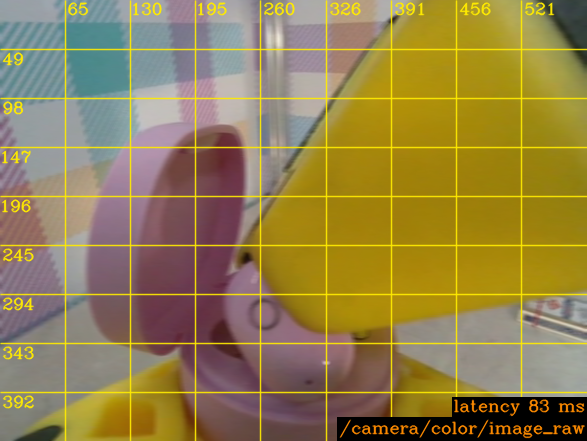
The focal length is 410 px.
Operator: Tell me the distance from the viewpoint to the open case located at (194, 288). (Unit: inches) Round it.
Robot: 3
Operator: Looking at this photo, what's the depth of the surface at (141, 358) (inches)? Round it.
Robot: 18
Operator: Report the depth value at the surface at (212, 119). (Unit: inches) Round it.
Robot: 30
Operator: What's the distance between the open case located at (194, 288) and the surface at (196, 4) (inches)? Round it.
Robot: 28
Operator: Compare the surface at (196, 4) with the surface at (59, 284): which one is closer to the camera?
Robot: surface at (59, 284)
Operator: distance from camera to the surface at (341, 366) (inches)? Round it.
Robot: 2
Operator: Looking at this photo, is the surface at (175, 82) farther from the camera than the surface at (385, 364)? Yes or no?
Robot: Yes
